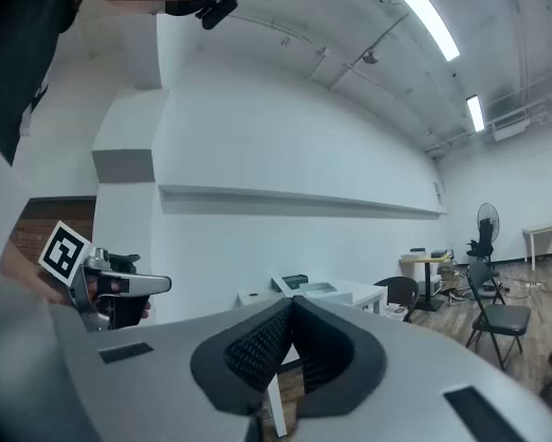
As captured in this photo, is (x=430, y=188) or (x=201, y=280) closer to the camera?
(x=201, y=280)

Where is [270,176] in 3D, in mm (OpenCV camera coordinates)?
(-42, -329, 1165)

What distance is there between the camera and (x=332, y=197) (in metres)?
1.391

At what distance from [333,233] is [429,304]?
1.852m

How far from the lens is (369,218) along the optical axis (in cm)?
170.9

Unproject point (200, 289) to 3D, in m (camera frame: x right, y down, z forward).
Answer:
(-0.516, 0.464, 1.006)

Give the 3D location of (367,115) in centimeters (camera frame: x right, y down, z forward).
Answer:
(137.2, -164.9, 196.9)

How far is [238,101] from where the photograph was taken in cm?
118.7

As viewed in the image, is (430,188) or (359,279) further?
(430,188)

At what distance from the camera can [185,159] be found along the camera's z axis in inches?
37.86

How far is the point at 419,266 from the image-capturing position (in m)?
2.041

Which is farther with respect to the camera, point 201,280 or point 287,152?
point 287,152

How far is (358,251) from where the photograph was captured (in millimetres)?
1560

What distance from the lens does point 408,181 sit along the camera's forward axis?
2.065 metres

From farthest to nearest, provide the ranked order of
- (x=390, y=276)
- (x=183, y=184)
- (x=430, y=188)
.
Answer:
1. (x=430, y=188)
2. (x=390, y=276)
3. (x=183, y=184)

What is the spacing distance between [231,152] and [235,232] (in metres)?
0.580

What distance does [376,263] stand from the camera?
1.639m

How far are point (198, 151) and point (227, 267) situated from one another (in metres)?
0.825

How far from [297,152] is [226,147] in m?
0.587

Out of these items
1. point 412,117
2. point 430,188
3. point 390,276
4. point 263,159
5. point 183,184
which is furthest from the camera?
point 430,188

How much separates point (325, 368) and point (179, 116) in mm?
1457

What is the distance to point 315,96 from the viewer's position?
1570 mm

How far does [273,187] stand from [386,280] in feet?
4.592
